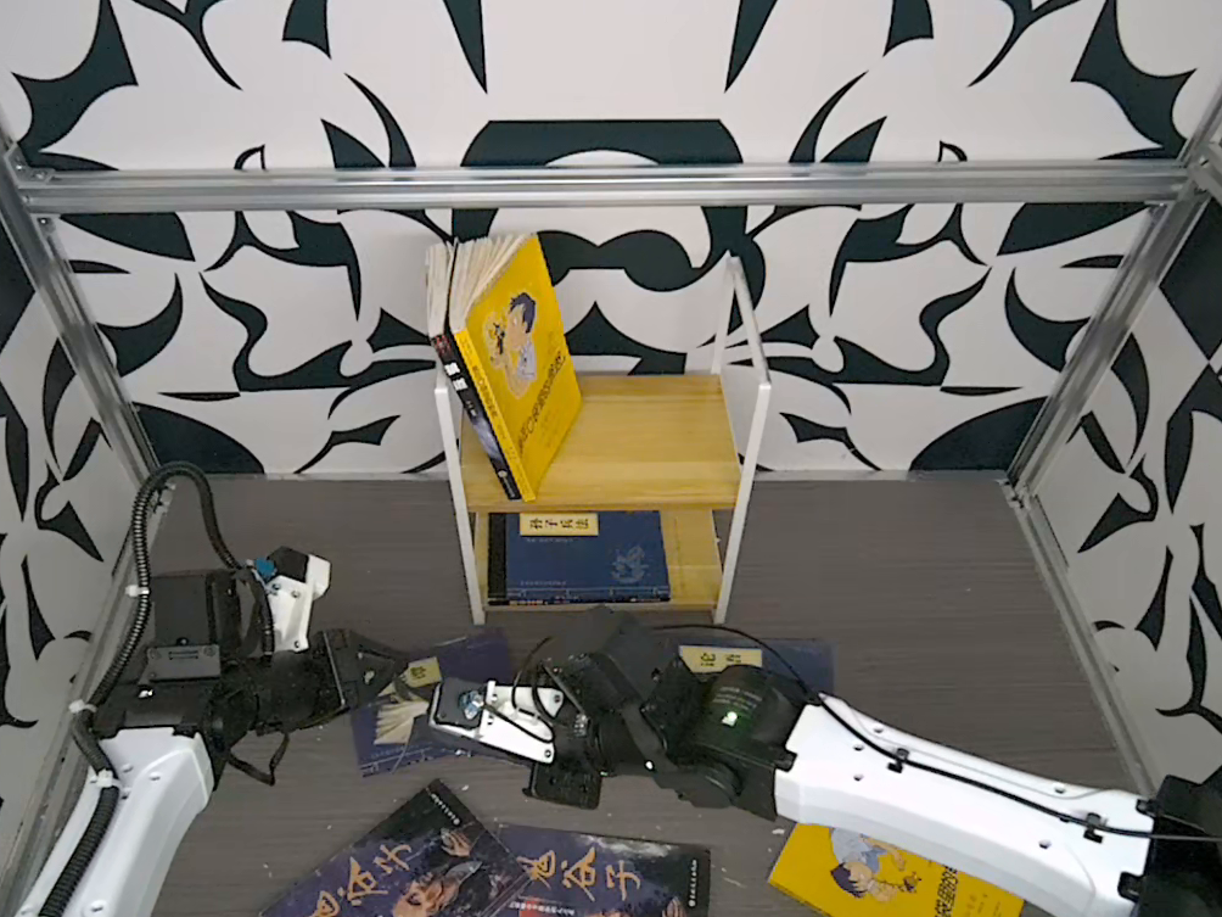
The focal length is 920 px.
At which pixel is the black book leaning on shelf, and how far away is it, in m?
(448, 345), 0.785 m
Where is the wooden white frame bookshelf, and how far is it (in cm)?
(644, 498), 94.2 cm
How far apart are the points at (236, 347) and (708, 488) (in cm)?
60.9
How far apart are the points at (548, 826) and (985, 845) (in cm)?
51.5
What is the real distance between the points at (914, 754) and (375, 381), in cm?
86.8
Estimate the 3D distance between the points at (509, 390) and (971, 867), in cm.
56.8
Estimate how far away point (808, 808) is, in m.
0.529
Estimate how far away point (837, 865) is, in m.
0.890
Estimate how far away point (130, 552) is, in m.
1.238
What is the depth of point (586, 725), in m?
0.636
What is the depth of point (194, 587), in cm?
65.0
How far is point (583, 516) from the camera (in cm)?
110.3
